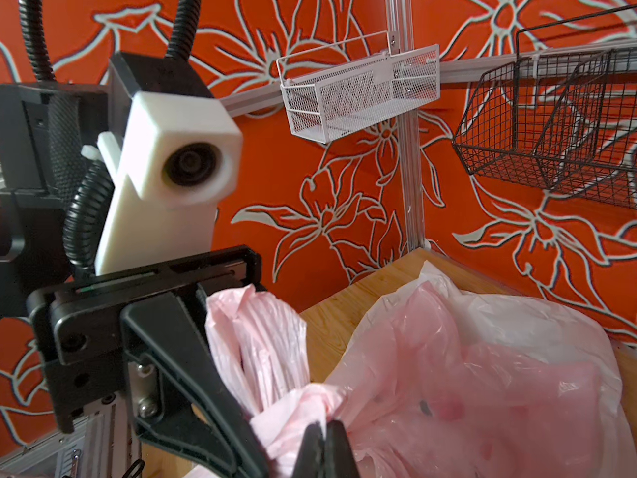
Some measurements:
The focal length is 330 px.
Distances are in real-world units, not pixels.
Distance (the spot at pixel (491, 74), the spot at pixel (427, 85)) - 10.1 centimeters
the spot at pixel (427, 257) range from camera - 82.2 centimeters
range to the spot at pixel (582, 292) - 55.8 centimeters
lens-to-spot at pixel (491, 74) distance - 54.6 centimeters
